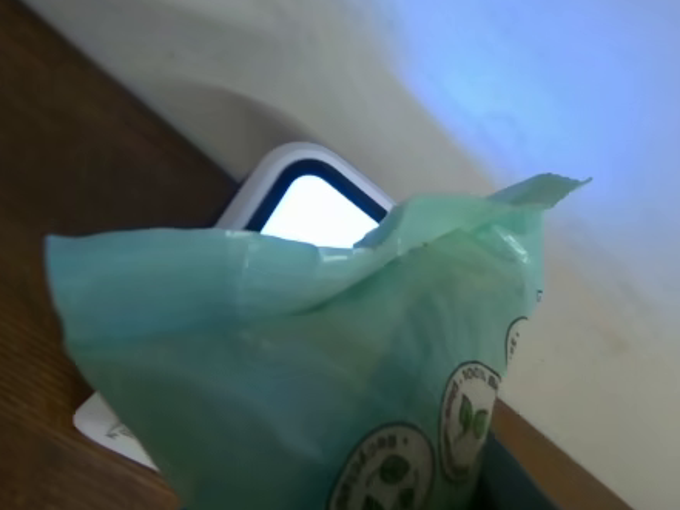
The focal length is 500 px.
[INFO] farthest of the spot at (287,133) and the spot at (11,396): The spot at (287,133)
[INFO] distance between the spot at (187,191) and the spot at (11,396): 12.0 cm
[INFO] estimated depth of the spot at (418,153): 22.1 cm
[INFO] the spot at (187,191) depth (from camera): 26.2 cm
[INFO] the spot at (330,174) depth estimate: 20.0 cm
